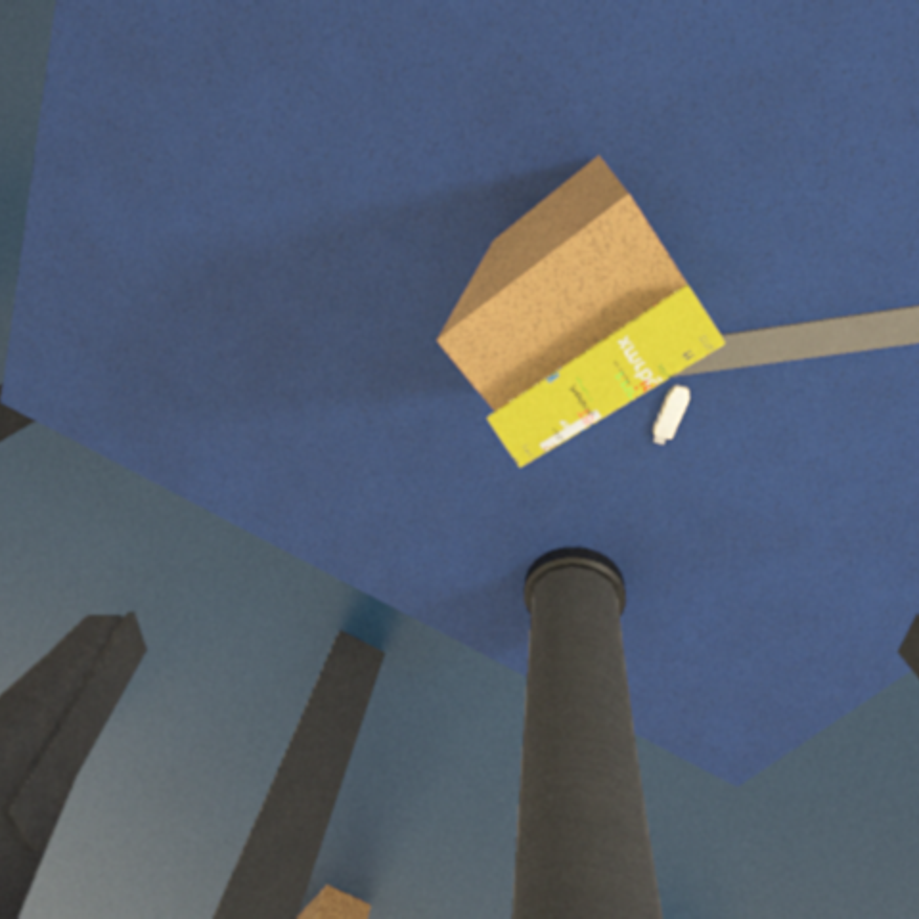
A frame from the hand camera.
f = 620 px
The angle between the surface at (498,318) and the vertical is 90°.
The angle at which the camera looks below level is 60°.
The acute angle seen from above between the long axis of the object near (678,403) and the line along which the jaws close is 78°.
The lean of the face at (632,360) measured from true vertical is 74°.
